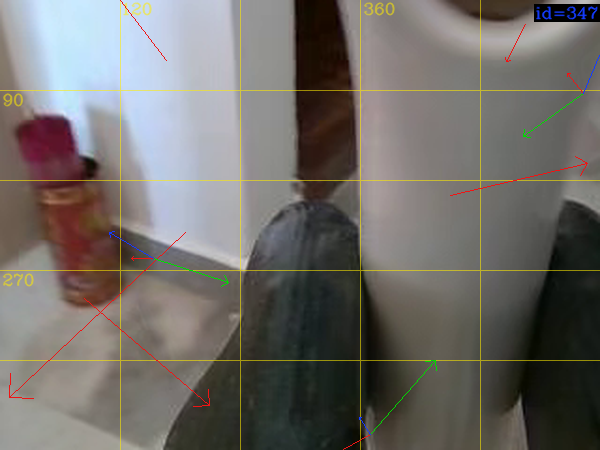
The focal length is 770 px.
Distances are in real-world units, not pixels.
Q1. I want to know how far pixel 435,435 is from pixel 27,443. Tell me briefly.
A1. Straight line: 1.037 metres.

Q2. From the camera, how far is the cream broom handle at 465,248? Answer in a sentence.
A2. That's 0.071 metres.

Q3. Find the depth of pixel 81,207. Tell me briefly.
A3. Looks like 1.139 metres.

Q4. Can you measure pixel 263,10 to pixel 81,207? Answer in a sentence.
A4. I'd say 0.392 metres.

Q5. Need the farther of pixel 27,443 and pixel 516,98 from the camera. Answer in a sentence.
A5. It would be pixel 27,443.

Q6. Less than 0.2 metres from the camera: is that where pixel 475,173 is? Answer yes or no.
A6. yes

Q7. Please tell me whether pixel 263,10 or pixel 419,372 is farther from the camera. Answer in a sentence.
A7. My answer is pixel 263,10.

